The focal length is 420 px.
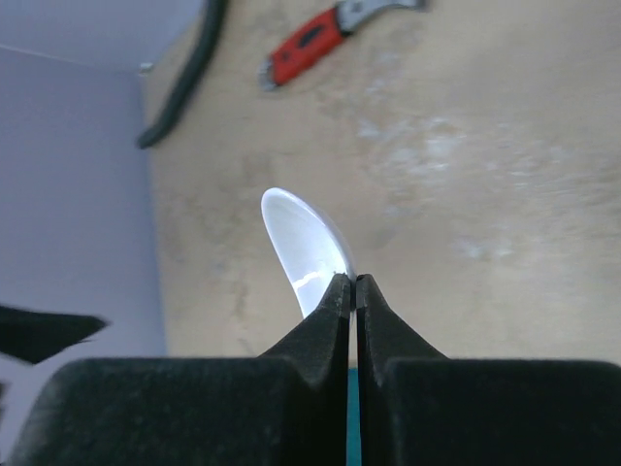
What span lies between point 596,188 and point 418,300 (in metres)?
0.145

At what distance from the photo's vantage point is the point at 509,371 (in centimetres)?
3.2

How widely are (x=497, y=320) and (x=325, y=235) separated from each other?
0.171 m

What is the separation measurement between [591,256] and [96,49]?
0.781 metres

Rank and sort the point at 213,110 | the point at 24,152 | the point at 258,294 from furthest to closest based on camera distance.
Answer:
the point at 24,152
the point at 213,110
the point at 258,294

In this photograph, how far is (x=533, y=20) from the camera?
0.766 feet

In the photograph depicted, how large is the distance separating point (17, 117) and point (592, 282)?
81.7cm

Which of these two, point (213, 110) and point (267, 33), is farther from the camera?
point (213, 110)

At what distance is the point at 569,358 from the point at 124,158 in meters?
0.774

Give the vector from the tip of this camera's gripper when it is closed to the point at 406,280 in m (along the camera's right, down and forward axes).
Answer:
(0.059, 0.019, 0.172)

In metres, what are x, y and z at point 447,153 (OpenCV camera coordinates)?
(0.096, -0.055, 0.285)

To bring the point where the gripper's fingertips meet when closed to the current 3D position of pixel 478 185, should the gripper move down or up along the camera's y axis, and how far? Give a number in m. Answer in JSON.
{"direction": "up", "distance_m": 0.049}

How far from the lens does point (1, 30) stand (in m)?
0.670

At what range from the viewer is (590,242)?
21.4cm

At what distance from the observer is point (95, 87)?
2.578 ft

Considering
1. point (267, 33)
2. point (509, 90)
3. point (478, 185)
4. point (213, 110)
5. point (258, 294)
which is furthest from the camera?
point (213, 110)

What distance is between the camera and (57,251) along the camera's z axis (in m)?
0.724

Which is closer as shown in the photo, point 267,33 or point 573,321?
point 573,321

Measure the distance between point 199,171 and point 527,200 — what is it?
0.468 m

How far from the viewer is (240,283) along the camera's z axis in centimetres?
53.5

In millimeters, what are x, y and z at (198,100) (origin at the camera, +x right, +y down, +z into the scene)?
(-151, -181, 598)

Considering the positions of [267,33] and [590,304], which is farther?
[267,33]

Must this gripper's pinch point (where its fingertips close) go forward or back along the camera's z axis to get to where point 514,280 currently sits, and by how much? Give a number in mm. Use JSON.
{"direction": "forward", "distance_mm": 102}

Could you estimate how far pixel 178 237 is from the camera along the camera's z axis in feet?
2.249

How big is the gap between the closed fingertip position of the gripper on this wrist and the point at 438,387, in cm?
11.7

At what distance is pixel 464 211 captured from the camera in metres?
0.277

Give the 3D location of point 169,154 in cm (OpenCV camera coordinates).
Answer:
(-21.9, -12.3, 69.3)
